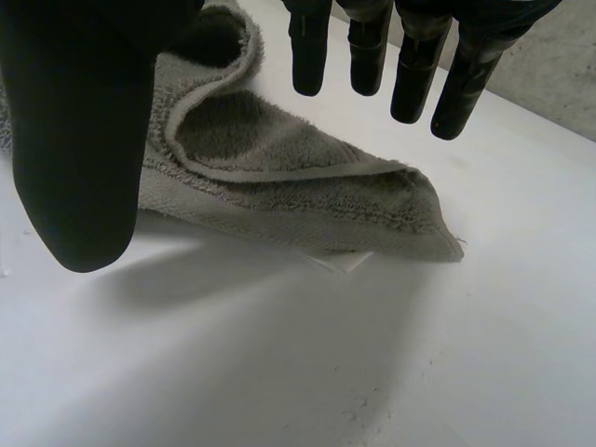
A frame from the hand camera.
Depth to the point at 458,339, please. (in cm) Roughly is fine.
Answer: 14cm
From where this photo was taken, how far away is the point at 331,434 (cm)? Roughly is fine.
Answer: 10cm
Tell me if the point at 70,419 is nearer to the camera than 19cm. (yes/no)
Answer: yes
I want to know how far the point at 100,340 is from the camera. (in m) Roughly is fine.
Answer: 0.10m
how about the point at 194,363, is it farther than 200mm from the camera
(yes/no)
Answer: no
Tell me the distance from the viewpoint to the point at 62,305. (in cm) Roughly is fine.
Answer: 11cm
